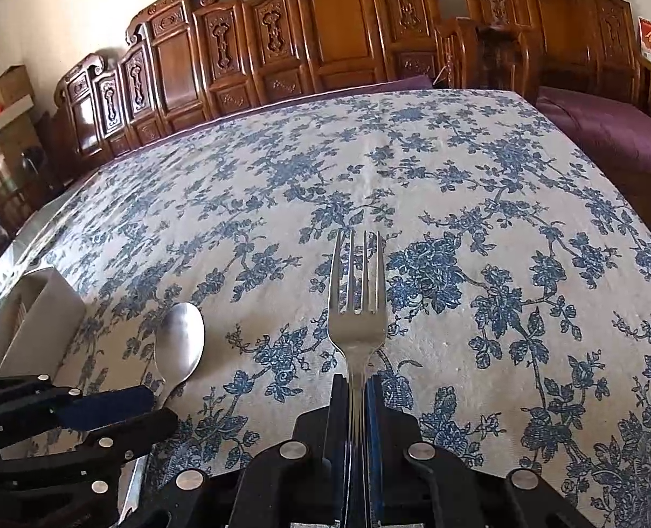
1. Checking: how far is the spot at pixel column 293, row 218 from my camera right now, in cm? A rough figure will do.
Looking through the camera, the spot at pixel column 293, row 218 is about 27 centimetres away.
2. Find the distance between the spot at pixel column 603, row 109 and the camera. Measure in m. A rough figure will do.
The spot at pixel column 603, row 109 lies at roughly 0.61 metres from the camera.
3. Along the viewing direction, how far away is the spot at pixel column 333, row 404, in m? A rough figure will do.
From the lens, the spot at pixel column 333, row 404 is about 0.10 metres away.
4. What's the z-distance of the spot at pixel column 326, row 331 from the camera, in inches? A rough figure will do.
The camera sees the spot at pixel column 326, row 331 at a depth of 7 inches.
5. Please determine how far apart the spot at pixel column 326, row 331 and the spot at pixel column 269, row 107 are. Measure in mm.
From the spot at pixel column 326, row 331 to the spot at pixel column 269, row 107 it is 1102 millimetres.
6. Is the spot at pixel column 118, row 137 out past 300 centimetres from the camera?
nope
